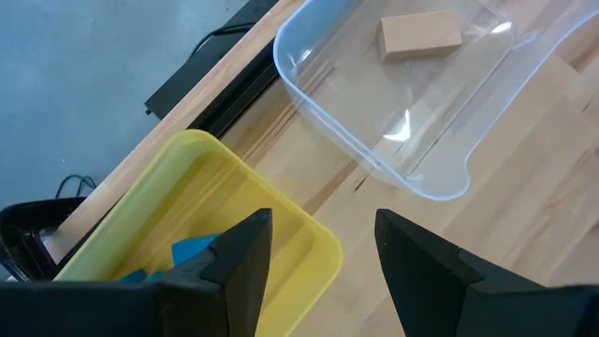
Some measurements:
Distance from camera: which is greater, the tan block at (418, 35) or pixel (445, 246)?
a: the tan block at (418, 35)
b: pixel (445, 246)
a

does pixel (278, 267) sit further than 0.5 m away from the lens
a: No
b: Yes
a

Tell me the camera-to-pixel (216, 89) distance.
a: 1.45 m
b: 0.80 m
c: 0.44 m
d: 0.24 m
d

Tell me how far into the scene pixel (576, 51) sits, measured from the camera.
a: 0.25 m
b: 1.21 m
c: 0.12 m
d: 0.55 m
a

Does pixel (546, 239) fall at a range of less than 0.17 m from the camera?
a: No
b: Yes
a

